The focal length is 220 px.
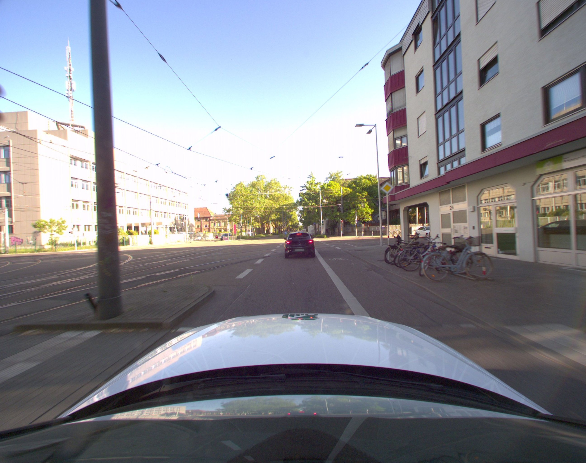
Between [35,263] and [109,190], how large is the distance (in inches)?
813

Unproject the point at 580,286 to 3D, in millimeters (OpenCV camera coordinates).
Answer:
(6021, 1183, 4656)

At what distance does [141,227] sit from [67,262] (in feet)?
193

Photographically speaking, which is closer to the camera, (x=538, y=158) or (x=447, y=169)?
(x=538, y=158)

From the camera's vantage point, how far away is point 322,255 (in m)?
12.7

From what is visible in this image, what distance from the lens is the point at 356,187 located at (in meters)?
54.8

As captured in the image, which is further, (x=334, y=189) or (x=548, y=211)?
(x=334, y=189)

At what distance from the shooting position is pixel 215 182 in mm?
16207

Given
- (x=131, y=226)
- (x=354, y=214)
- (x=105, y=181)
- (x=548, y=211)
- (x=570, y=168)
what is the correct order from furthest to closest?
(x=131, y=226), (x=354, y=214), (x=548, y=211), (x=570, y=168), (x=105, y=181)

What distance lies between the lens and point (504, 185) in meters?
8.62

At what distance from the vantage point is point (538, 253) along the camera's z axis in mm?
7504

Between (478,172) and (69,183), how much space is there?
66.0m

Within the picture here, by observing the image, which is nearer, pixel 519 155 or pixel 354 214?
pixel 519 155

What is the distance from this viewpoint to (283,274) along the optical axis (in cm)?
770

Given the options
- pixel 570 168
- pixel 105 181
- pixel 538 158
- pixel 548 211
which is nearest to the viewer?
pixel 105 181

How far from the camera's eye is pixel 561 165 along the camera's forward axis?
653 centimetres

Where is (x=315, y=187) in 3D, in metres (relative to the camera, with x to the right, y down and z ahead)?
(4.06, -9.11, 47.06)

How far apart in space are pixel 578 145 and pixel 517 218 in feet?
9.34

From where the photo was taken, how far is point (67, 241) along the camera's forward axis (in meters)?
41.3

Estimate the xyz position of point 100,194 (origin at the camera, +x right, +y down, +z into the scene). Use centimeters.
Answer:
(-337, -61, 375)

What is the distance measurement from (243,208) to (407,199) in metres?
48.8

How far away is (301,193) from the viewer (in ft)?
151

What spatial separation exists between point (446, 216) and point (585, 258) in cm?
603
